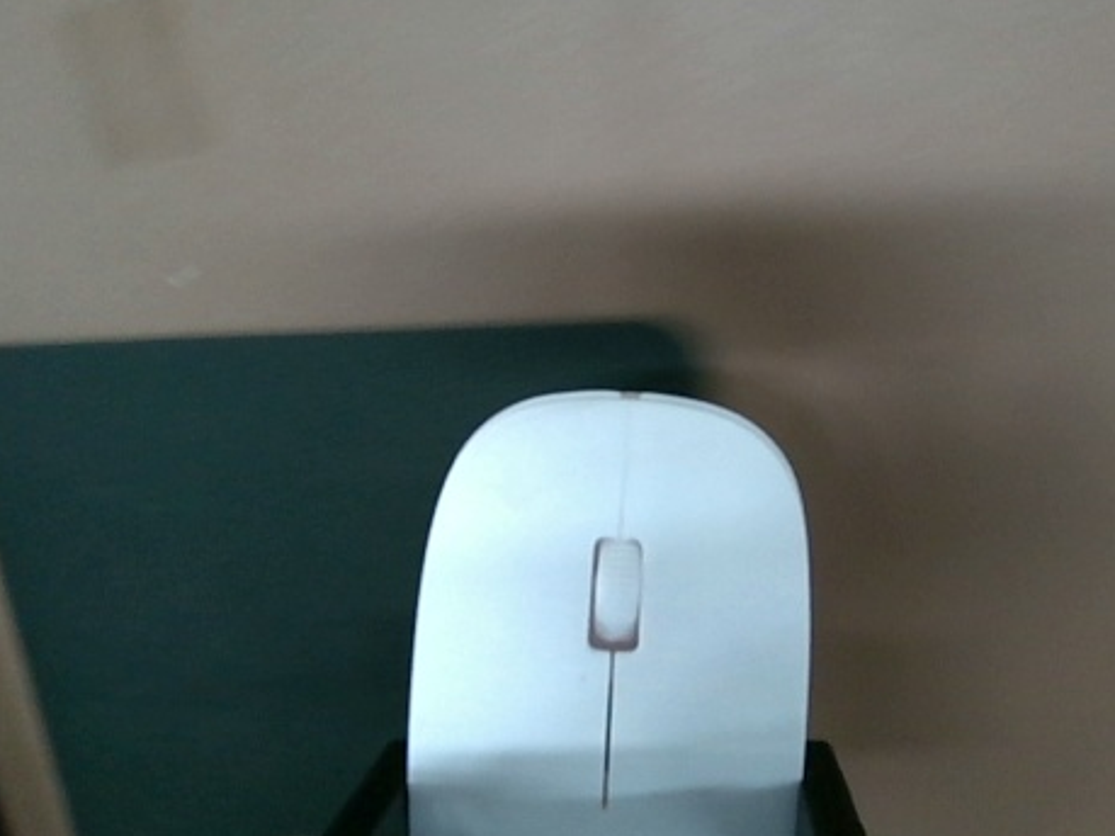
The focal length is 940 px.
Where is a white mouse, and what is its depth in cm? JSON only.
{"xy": [613, 664], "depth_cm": 14.0}
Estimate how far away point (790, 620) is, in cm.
14.4
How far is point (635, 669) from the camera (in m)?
0.140
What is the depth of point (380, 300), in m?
0.187
